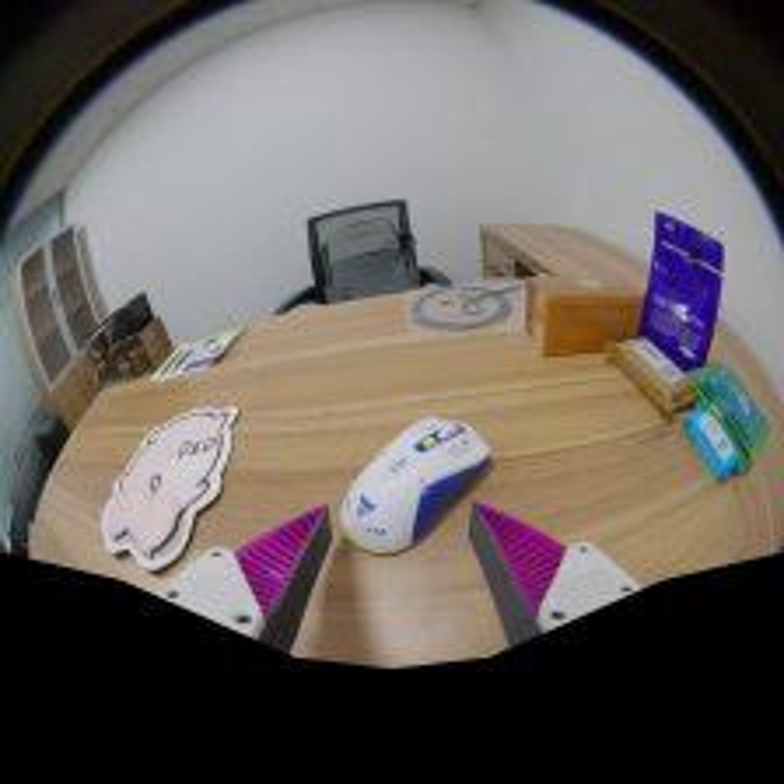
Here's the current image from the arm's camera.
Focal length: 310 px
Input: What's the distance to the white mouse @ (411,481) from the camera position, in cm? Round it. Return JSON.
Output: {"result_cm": 20}
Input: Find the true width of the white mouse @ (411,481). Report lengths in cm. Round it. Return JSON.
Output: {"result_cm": 6}
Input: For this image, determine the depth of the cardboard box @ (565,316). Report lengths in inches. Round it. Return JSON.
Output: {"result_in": 13}
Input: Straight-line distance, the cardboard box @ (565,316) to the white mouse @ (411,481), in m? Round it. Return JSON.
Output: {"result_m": 0.27}
